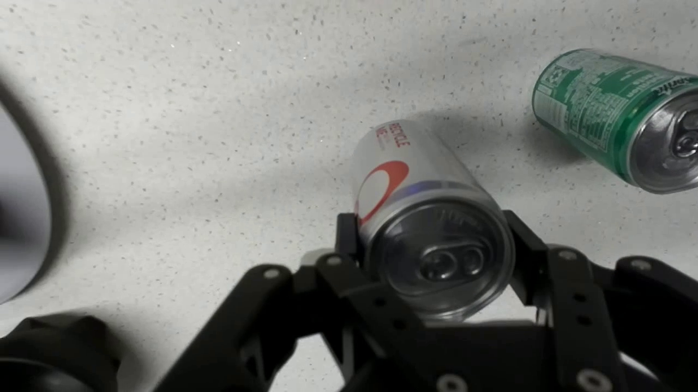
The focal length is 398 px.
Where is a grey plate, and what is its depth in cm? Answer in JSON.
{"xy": [22, 207], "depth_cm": 28.4}
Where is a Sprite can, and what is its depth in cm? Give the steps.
Location: (610, 116)
Opposite edges: (608, 169), (635, 60)
Span in the image = √((635 - 608)² + (169 - 60)²) = 112 px
Real span ≈ 6.0 cm
Distance = focal length · real span / span in the image = 398 · 6.0 / 112 = 21.3 cm
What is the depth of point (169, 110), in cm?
26.6
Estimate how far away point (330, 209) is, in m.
0.312
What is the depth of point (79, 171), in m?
0.283
